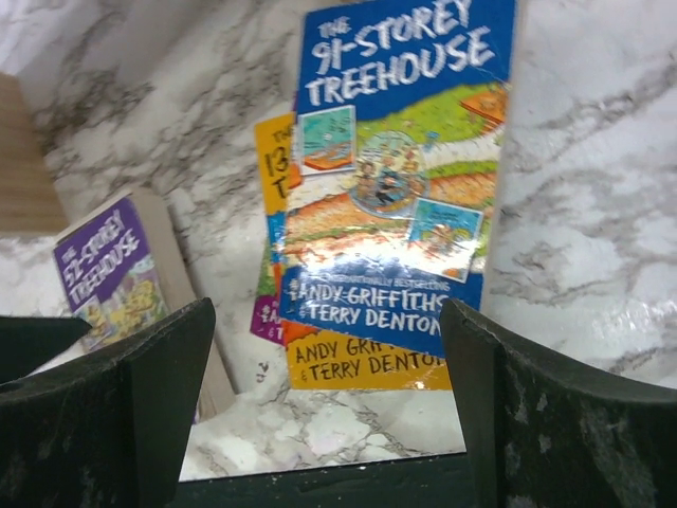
Tell me the distance from the camera to the blue book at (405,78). Give it in cm. A rough figure will do. Return JSON.
Answer: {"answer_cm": 23}
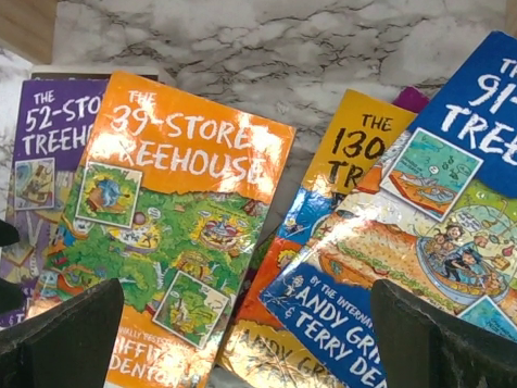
Tell me the distance from the camera to the orange book at (178,172). Give it in cm. A rough figure will do. Return JSON.
Answer: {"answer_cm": 28}
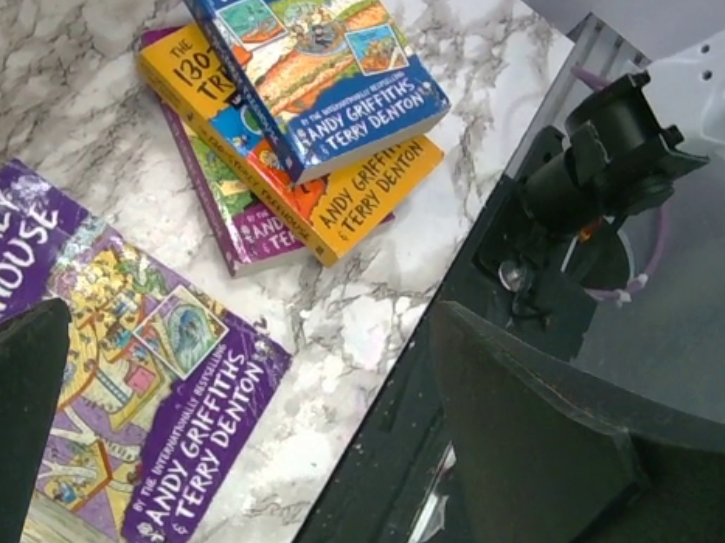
Tell me the distance from the camera to the orange-yellow book at (331,211). Give it in cm. A rough figure will do. Return JSON.
Answer: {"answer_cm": 41}
